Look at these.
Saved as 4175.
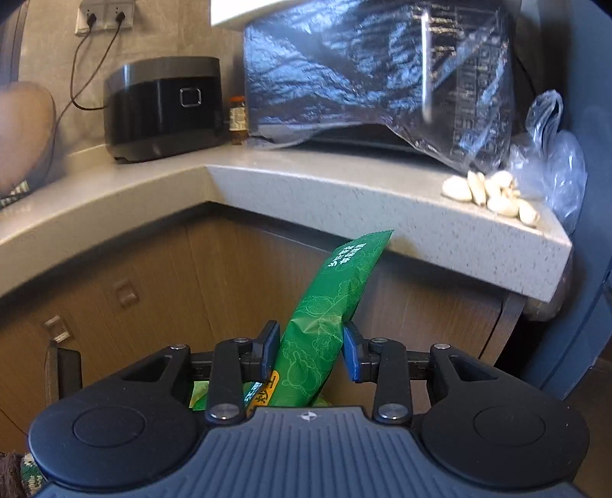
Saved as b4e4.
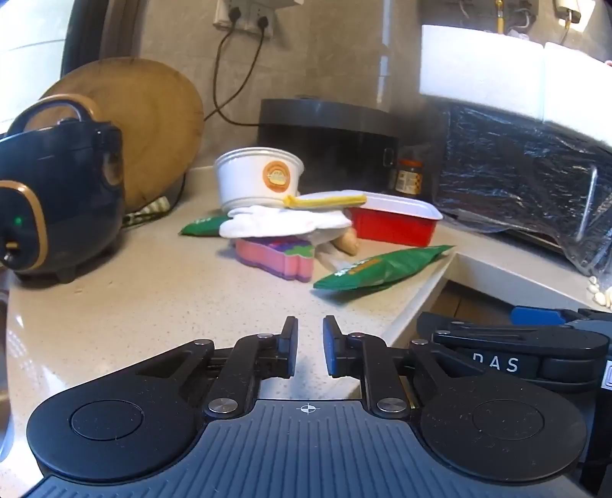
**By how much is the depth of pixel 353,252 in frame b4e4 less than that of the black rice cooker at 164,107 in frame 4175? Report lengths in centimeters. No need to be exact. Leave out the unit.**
6

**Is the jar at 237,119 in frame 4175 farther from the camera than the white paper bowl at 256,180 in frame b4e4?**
Yep.

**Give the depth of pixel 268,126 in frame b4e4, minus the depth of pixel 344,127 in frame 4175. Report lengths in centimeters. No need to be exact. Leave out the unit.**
20

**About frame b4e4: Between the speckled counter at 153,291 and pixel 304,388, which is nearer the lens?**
pixel 304,388

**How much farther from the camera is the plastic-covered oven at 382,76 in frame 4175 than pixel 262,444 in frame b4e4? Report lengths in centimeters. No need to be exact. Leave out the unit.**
26

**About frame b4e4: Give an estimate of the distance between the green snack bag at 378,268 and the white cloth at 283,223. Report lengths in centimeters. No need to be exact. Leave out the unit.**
12

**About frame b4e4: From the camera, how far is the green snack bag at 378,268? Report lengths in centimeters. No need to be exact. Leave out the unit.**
30

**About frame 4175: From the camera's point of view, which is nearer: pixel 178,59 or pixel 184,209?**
pixel 184,209

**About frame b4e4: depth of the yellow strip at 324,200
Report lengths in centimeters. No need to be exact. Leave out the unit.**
34

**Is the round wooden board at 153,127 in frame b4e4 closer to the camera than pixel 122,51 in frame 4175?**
Yep.

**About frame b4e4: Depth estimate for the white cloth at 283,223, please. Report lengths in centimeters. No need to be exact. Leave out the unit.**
33

